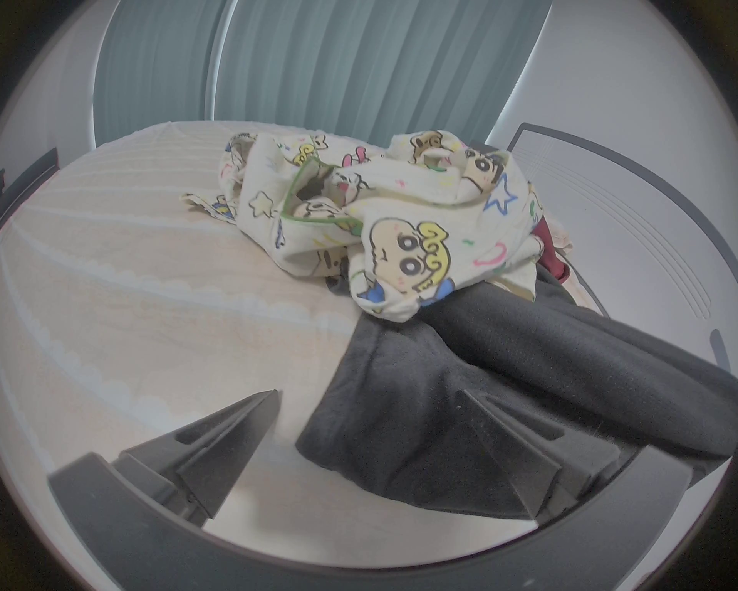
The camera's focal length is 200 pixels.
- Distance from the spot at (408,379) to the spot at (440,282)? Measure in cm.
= 4.9
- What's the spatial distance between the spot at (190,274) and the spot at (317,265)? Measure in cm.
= 9.8
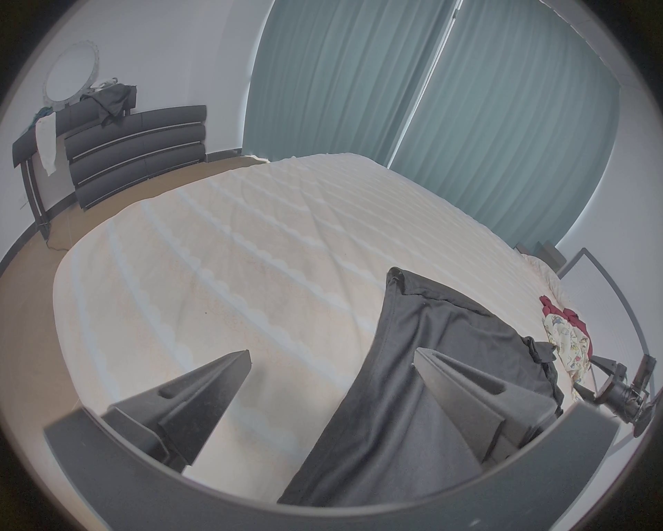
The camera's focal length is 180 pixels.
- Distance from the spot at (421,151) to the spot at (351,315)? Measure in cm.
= 148.6
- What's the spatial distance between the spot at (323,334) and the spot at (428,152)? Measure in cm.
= 153.4
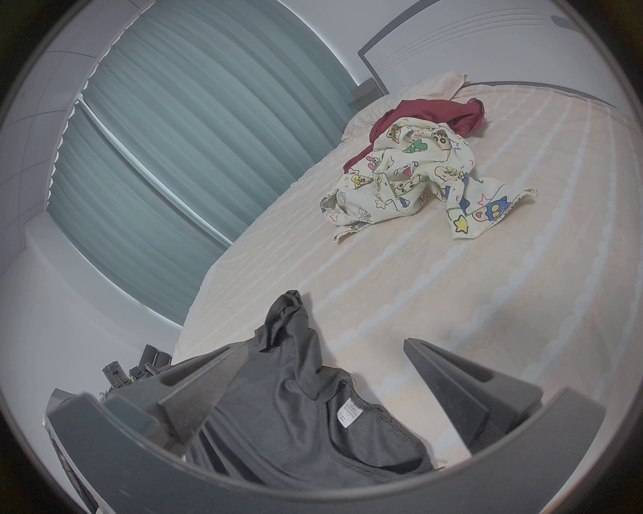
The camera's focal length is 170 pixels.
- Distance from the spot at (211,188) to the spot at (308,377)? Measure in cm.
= 157.0
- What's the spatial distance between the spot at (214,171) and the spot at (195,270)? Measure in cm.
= 105.4
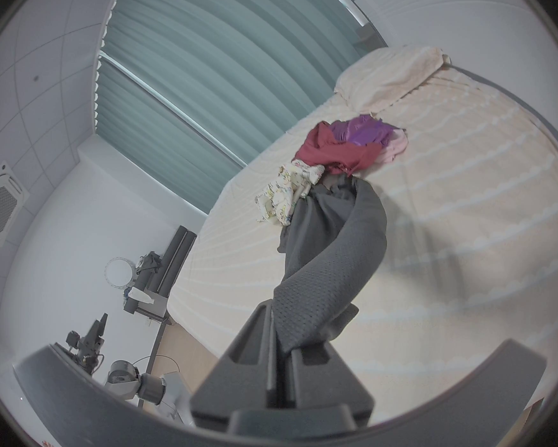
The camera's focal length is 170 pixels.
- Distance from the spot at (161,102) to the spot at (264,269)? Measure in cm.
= 215.8
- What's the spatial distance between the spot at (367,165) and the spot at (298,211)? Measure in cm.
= 20.8
